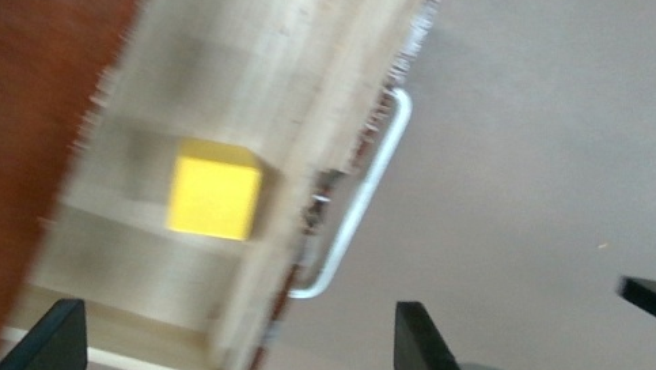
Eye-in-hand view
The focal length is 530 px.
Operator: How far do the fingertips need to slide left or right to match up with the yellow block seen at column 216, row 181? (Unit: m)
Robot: 0.025 meters to the left.
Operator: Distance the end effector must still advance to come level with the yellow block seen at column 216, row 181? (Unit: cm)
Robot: 16.2 centimeters.
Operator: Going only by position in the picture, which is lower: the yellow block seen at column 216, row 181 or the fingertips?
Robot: The fingertips.
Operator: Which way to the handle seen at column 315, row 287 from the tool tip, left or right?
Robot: Right.
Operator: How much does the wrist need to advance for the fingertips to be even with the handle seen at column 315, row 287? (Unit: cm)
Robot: 20.1 centimeters.
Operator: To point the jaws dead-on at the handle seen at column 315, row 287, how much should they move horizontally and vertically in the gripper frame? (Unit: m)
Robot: 0.040 meters to the right and 0.067 meters down.
